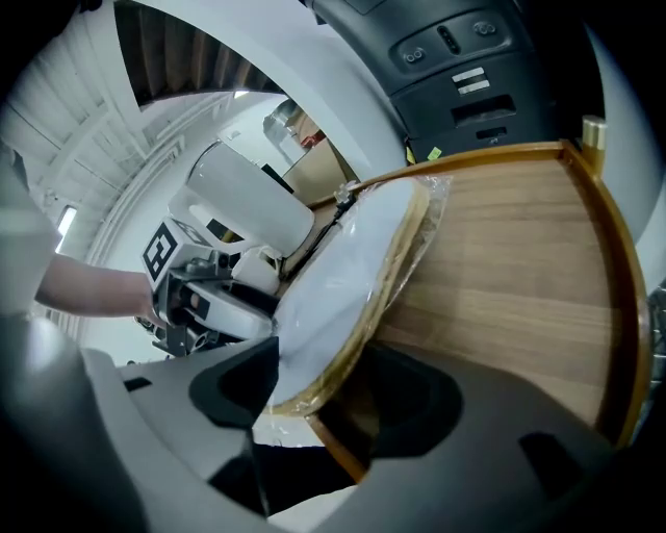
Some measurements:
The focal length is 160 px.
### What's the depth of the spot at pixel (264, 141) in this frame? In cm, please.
266.9 cm

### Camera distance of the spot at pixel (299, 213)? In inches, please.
12.6 in

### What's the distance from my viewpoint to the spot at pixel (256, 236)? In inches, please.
11.6 in

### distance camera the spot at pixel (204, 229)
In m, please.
0.236 m

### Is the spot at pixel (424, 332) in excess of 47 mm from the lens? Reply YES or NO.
YES

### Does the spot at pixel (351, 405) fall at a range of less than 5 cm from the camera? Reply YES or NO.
NO

